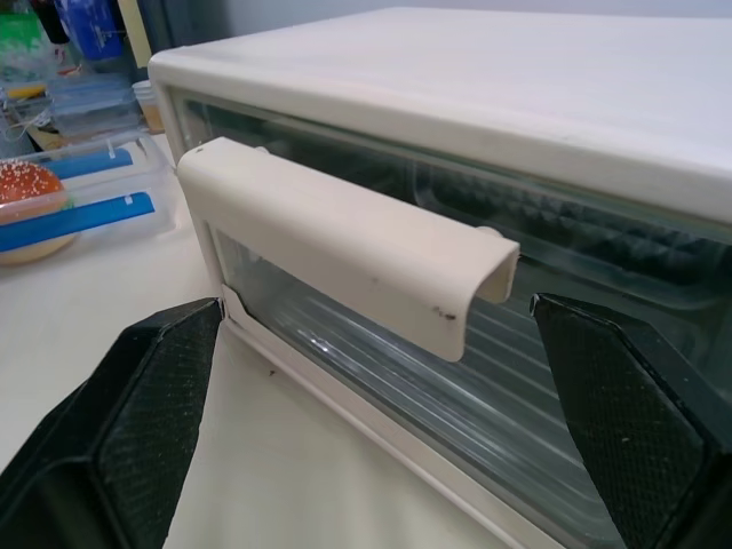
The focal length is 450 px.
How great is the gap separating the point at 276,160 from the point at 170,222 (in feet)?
1.127

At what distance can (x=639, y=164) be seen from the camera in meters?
0.096

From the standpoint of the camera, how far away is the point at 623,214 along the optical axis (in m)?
0.105

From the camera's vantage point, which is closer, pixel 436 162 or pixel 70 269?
pixel 436 162

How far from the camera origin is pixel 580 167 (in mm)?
105

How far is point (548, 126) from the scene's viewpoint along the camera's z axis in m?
0.109

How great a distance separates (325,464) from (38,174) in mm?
364

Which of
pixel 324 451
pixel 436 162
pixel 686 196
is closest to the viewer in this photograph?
pixel 686 196

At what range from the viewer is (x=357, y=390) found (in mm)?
226

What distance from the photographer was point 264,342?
267mm

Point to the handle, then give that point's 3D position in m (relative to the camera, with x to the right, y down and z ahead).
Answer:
[344, 245], at (-0.004, -0.007, 0.119)

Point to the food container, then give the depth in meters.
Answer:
(86, 195), 0.390 meters

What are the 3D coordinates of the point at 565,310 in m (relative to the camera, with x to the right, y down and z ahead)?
(0.041, 0.008, 0.089)

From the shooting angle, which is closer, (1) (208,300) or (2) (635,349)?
(2) (635,349)

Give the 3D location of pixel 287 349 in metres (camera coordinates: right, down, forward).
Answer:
(-0.040, 0.043, 0.254)

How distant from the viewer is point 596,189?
0.105 metres

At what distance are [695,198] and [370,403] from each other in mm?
164

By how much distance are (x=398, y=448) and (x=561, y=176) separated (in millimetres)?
149

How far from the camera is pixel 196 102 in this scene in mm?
216
